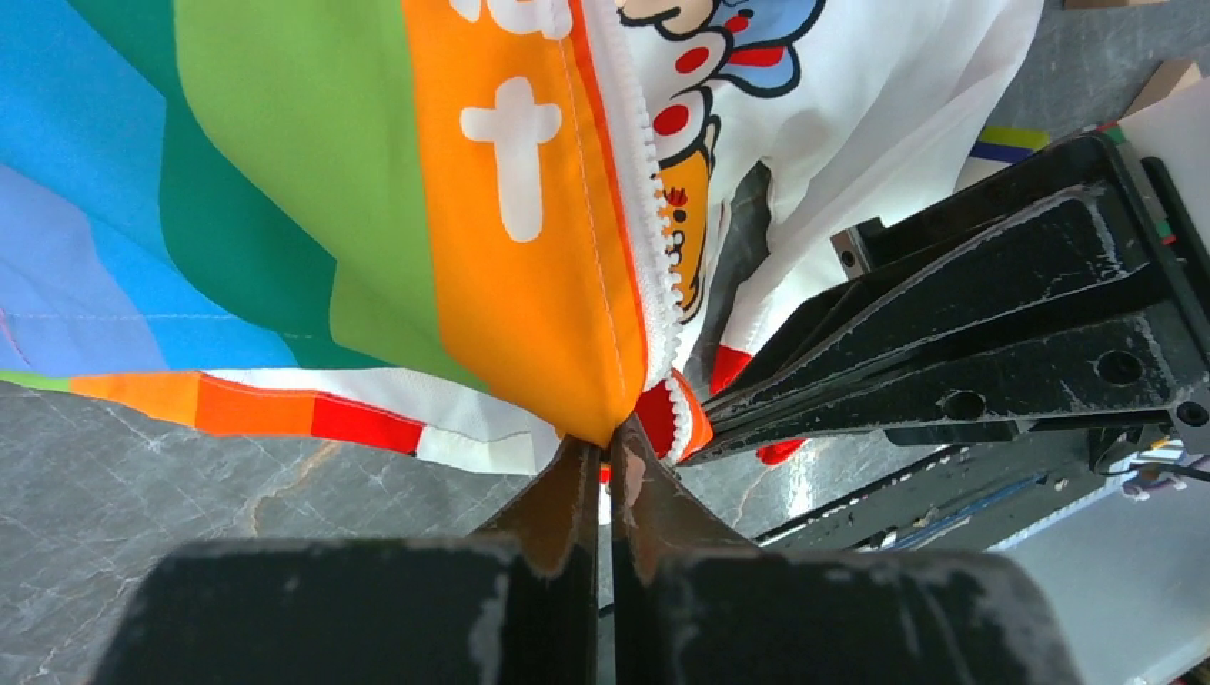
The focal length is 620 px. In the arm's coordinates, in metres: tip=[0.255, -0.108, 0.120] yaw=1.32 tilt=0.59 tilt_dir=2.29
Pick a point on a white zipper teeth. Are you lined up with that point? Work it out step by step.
White zipper teeth: at (638, 200)
Spot straight below the gripper: (508, 288)
Offset right in the image ~ 0.001 m
Offset up in the image ~ 0.055 m
Image right, in the arm's axes = (cos(yaw), sin(yaw)) = (cos(1.32), sin(1.32)) = (0.248, 0.969)
Image up, in the arm's axes = (-sin(yaw), cos(yaw)) = (-0.969, 0.248)
Move = offset right * image right + offset up * image up = 0.001 * (0.248, 0.969) + 0.055 * (-0.969, 0.248) = (-0.053, 0.015) m
Goal = tip + move = (0.255, -0.108) + (-0.053, 0.015) = (0.202, -0.093) m
Distance to move = sqrt((-0.053)**2 + 0.015**2) = 0.055 m
Lined up (within 0.02 m)? 0.055 >= 0.02, so no
